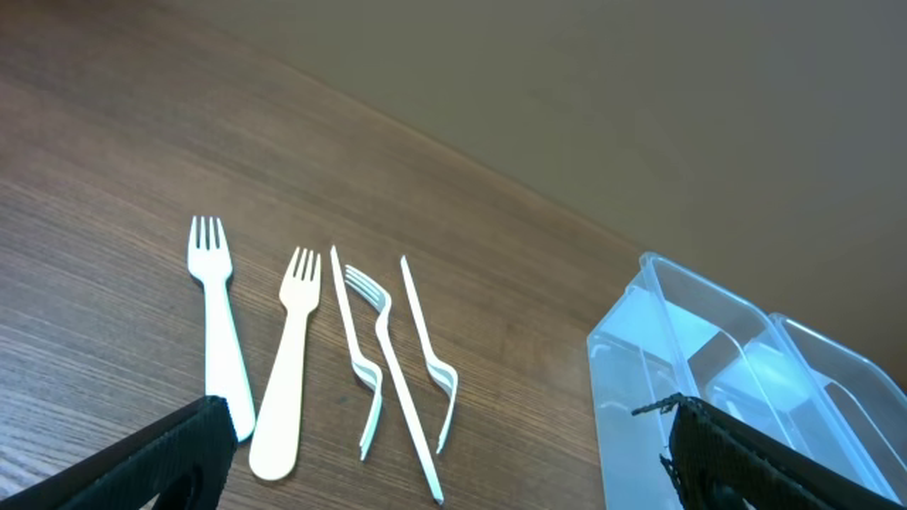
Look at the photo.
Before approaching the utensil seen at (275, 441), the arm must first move 91 mm to the left and 115 mm down.
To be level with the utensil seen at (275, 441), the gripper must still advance 97 mm.
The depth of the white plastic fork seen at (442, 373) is 313 mm.
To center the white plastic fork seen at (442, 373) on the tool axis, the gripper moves 8 mm to the left and 137 mm down.
